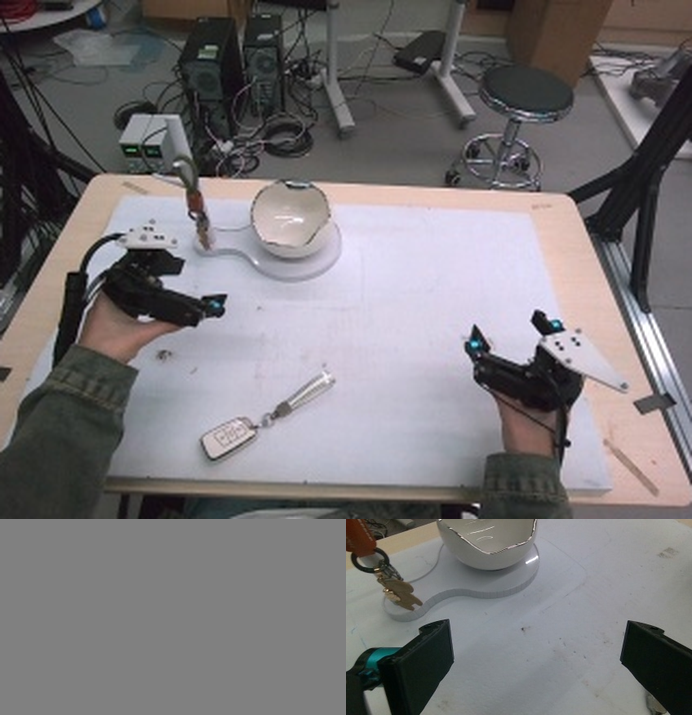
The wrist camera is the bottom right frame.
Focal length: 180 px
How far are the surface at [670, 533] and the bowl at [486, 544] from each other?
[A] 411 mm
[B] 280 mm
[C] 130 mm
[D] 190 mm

A

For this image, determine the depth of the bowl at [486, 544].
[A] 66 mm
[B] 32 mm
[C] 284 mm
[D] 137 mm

C

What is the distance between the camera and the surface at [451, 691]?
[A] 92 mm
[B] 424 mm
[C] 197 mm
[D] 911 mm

C

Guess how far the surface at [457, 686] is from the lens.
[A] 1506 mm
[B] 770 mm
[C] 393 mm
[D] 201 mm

D

